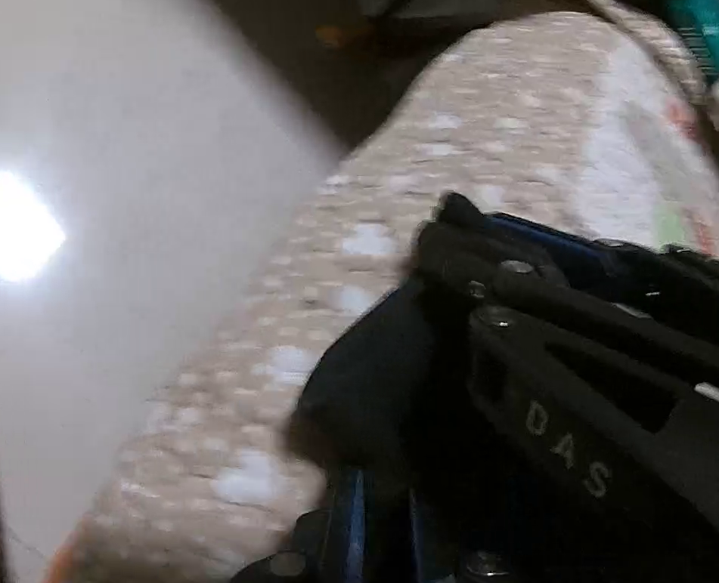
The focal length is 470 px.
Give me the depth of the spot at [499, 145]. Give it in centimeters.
20.6cm, roughly.
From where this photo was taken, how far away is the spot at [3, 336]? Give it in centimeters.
Around 32.3cm.
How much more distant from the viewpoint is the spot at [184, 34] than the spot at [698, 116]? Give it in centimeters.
The gap is 10.5cm.
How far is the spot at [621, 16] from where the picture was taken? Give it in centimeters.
33.5cm or so.
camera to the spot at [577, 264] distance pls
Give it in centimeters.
12.9cm or so.
